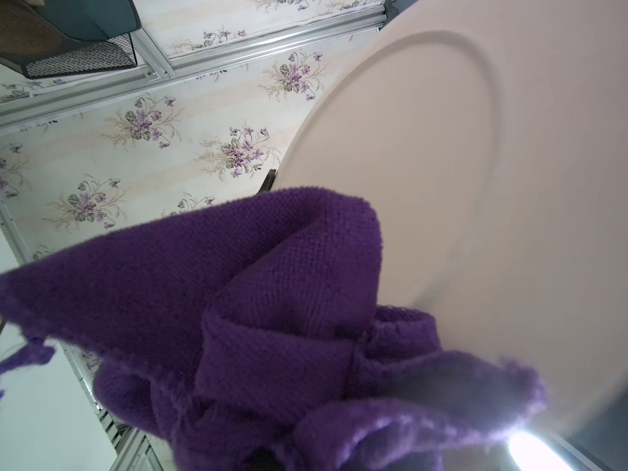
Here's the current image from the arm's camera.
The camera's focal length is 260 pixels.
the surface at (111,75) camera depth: 59.0 cm
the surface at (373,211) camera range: 6.3 cm
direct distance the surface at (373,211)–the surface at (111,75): 77.4 cm
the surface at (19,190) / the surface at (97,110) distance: 24.3 cm
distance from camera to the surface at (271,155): 70.6 cm
